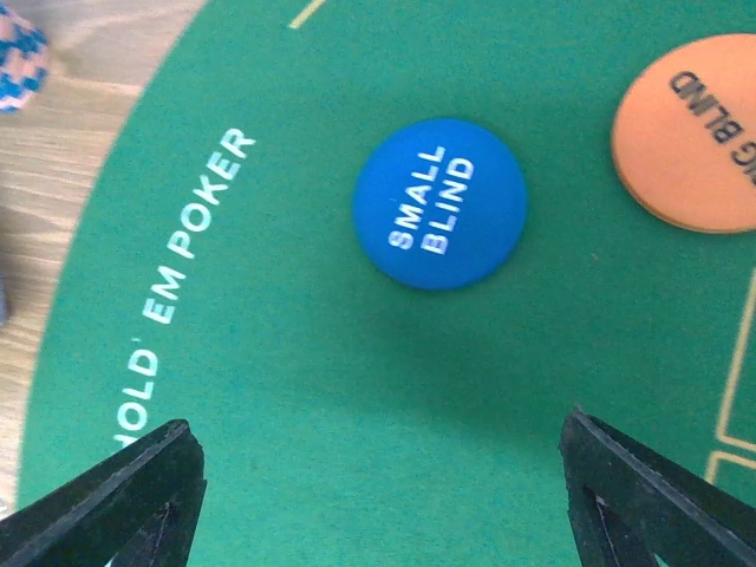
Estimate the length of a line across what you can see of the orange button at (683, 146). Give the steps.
Physical size ≈ 4.6 cm
Edge pixels: (683, 46), (683, 227)
Size in pixels = 227 − 46 = 181 px
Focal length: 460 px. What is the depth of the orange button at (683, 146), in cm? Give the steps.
Distance = focal length × physical size / size in pixels = 460 × 4.6 / 181 = 11.7 cm
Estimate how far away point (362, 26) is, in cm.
14.6
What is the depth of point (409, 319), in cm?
13.3
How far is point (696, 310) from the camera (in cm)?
11.2
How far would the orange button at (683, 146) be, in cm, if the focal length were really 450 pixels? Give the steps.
Distance = focal length × physical size / size in pixels = 450 × 4.6 / 181 = 11.4 cm
